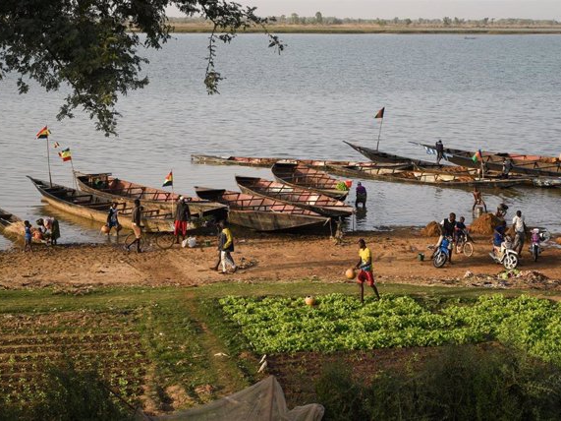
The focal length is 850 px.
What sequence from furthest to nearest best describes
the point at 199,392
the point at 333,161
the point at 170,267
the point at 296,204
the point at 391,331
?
the point at 333,161
the point at 296,204
the point at 170,267
the point at 391,331
the point at 199,392

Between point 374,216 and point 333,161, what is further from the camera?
point 333,161

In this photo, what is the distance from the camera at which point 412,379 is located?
12.9m

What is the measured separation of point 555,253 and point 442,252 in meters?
4.83

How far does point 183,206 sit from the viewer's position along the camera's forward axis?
95.8ft

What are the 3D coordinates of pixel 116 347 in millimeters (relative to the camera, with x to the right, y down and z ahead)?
(-3327, 2779, 17236)

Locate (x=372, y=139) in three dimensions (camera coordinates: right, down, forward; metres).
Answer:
(7.15, -5.52, 65.71)

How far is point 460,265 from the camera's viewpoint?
26034 mm

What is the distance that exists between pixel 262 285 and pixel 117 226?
358 inches

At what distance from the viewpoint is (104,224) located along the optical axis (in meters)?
33.9

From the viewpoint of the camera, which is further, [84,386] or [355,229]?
[355,229]

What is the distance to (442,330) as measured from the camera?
1853 cm

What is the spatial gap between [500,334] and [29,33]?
1117 cm

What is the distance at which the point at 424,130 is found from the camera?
69689 mm

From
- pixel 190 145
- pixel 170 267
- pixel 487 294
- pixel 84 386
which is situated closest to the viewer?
pixel 84 386

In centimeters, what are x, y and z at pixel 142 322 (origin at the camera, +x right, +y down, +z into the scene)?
(-307, 249, 1899)

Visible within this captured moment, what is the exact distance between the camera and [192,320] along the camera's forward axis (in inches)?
756

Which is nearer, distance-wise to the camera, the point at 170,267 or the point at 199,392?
the point at 199,392

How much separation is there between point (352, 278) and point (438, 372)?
34.2 feet

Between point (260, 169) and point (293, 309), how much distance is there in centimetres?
3022

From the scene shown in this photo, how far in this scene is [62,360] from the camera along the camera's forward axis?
53.4 feet

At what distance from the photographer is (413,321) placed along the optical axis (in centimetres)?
1905

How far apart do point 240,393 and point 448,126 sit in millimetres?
62692
